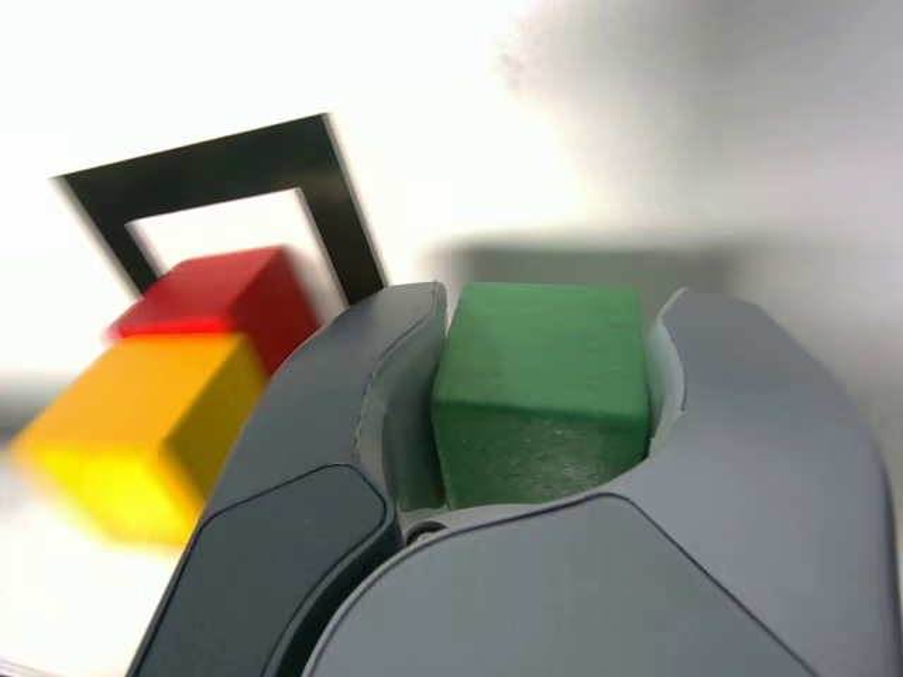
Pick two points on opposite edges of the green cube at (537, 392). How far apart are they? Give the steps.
Real size: about 4.0 cm
Opposite edges: (432, 397), (648, 387)
Apparent size = sqrt((648 - 432)^2 + (397 - 387)^2) = 216 px
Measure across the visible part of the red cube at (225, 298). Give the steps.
Real size: about 5.1 cm
Opposite edges: (155, 283), (317, 318)
Apparent size = sqrt((317 - 155)^2 + (318 - 283)^2) = 166 px
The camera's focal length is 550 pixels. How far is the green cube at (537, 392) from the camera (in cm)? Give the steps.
Distance = focal length * real size / apparent size = 550 * 4.0 / 216 = 10.2 cm
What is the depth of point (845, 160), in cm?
12.8
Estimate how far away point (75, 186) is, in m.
0.174
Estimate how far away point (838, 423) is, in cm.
7.0
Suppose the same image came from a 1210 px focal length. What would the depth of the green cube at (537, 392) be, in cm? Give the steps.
Distance = focal length * real size / apparent size = 1210 * 4.0 / 216 = 22.4 cm
